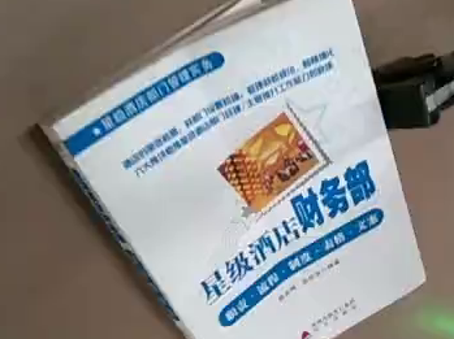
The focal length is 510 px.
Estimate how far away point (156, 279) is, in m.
0.27
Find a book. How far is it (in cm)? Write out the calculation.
Pixel: (233, 159)
Opposite edges: (141, 271), (379, 110)
Apparent size = √((379 - 141)² + (271 - 110)²) = 287 px
Actual size ≈ 16.8 cm
Distance from the camera = focal length × actual size / apparent size = 510 × 16.8 / 287 = 29.9 cm
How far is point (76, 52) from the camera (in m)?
0.24
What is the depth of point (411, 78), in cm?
31.2
